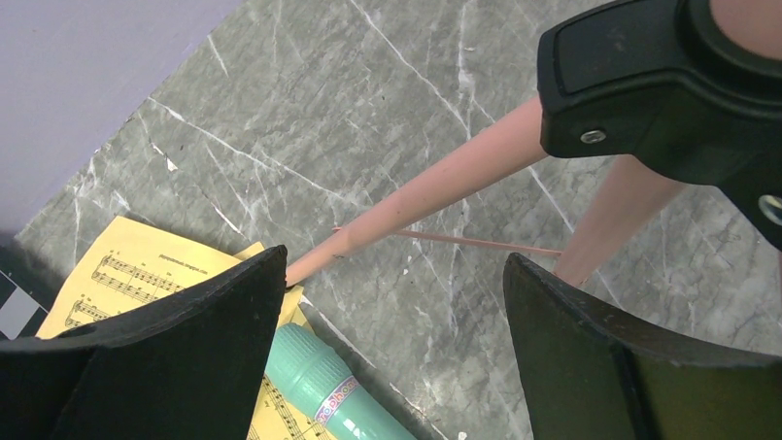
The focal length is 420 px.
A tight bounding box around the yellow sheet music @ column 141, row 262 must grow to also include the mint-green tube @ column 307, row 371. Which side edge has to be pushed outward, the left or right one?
right
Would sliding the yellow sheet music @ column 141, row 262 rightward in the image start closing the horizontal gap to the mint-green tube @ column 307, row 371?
yes
